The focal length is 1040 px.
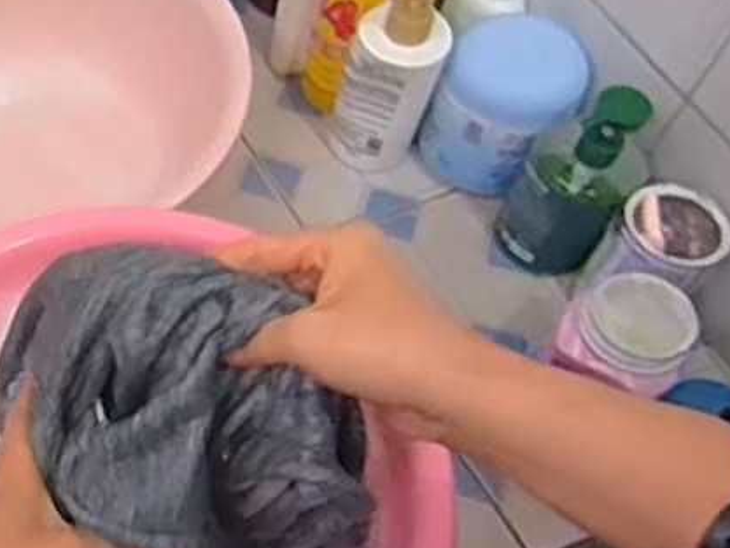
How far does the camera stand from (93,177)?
0.879 m

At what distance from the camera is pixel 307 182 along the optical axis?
915 millimetres

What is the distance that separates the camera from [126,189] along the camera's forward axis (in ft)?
2.911

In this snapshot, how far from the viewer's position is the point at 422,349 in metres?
0.446

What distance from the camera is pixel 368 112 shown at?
885 millimetres

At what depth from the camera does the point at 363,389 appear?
0.449 meters

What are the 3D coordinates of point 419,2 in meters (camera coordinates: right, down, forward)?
(0.030, -0.201, 0.821)

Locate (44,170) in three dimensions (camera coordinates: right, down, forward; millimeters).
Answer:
(-276, -91, 865)

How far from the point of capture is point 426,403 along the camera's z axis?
0.445 metres

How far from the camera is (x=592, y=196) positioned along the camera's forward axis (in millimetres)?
853

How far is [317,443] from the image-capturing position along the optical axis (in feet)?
1.568

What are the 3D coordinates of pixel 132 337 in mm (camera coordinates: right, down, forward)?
(-107, 29, 469)
